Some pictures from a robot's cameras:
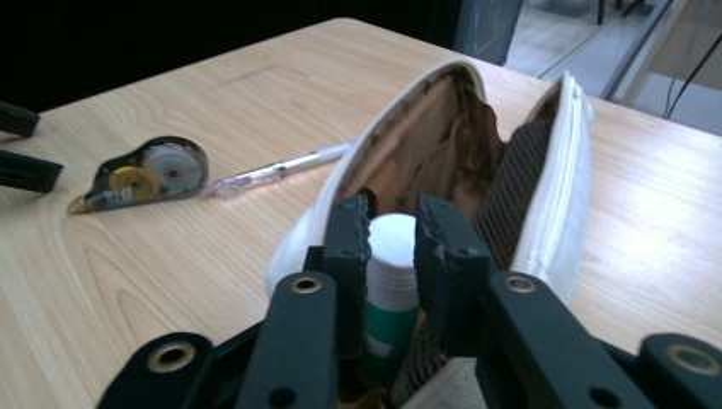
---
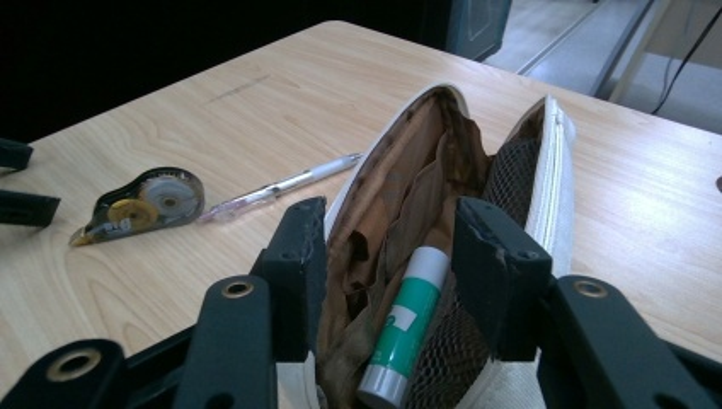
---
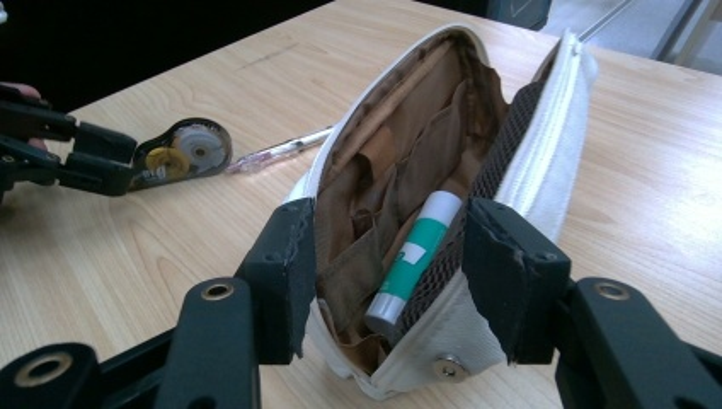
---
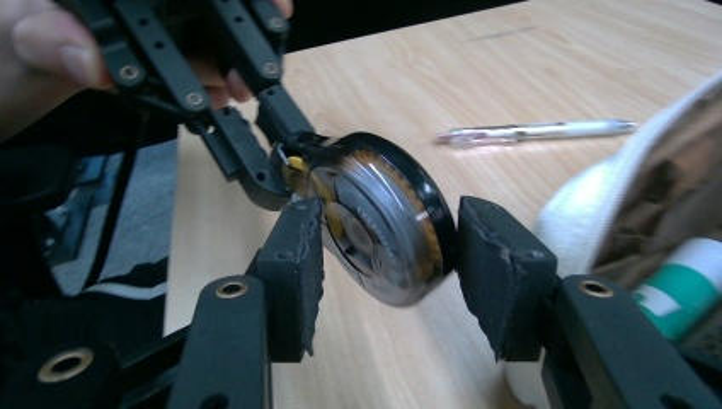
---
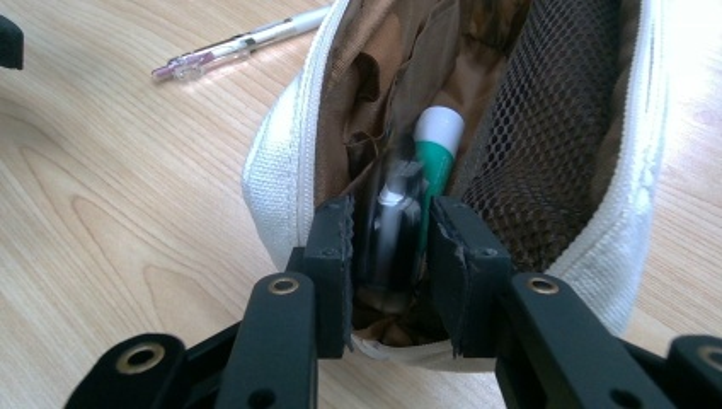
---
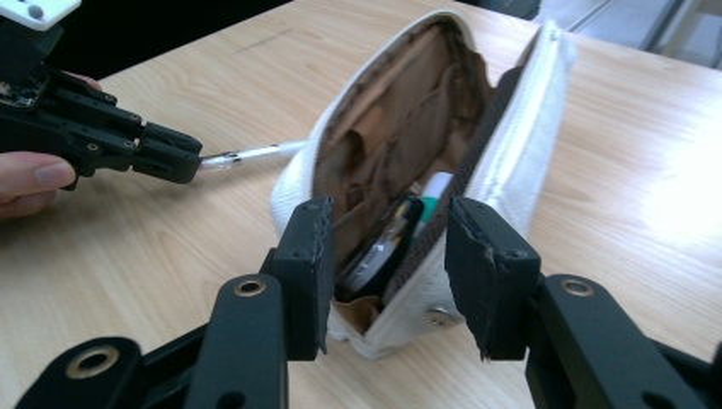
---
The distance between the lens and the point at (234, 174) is 0.30 m.
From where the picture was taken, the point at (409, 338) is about 0.15 m away.
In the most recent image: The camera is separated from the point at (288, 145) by 0.31 m.
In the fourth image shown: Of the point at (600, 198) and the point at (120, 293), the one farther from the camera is the point at (120, 293).
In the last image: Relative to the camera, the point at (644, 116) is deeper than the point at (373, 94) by 0.13 m.
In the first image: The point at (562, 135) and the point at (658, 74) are 1.50 m apart.
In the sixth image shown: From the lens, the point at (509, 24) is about 0.45 m away.
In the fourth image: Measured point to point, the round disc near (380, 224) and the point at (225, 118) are 0.08 m apart.
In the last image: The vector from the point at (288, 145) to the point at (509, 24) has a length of 0.33 m.
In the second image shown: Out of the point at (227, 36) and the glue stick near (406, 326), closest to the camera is the glue stick near (406, 326).
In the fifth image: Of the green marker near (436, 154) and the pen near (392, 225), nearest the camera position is the pen.
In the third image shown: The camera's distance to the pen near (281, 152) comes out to 0.31 m.
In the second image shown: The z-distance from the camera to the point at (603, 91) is 1.45 m.
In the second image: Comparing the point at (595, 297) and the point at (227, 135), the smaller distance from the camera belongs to the point at (595, 297).
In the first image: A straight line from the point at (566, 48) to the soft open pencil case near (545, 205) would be 2.55 m long.
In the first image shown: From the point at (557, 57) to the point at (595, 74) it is 0.25 m.
